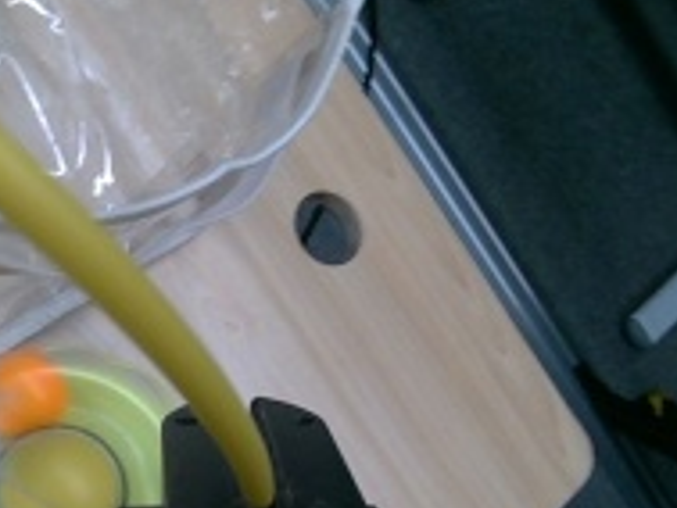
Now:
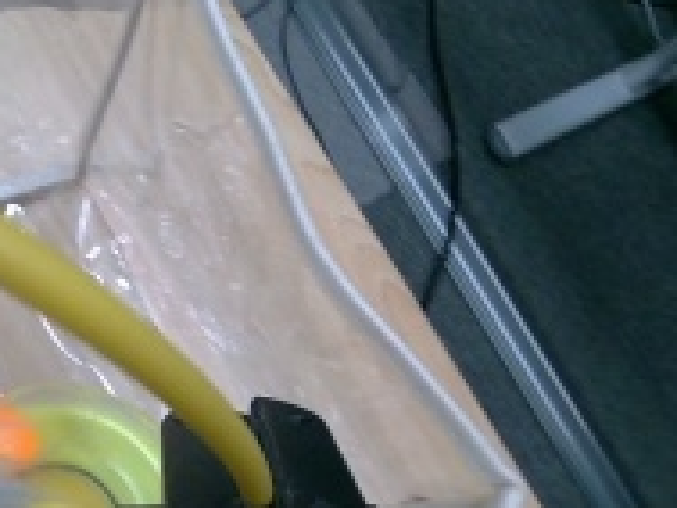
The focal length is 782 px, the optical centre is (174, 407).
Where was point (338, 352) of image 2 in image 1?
[243, 61]
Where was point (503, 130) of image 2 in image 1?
out of view
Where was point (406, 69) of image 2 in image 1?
out of view
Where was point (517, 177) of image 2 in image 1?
[433, 12]
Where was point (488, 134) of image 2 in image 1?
out of view
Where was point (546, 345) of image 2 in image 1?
[467, 178]
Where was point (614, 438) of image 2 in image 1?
[533, 265]
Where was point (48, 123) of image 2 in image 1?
out of view
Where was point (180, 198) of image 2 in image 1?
out of view
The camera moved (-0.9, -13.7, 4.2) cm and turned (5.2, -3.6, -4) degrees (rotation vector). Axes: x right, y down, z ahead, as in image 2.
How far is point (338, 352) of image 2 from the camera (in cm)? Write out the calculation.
In image 1: (243, 61)
Lens distortion: small
Without the rotation = (243, 61) rotated by (-5.2, 3.6, 4) degrees = (311, 147)
Parallax in y = 147 - 352 = -205 px
Pixels from centre = 147 - 407 = -260 px
Depth = (focal length * move down - pixels from centre * move ahead) / parallax = (782 * (-13.7) - (-260) * 4.2) / (-205) = (-10713.4 - (-1092)) / (-205) = -9621.4 / (-205) = 46.9 cm
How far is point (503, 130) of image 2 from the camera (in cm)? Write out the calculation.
In image 1: out of view, so can't triangulate
Depth ~ 136.4 cm
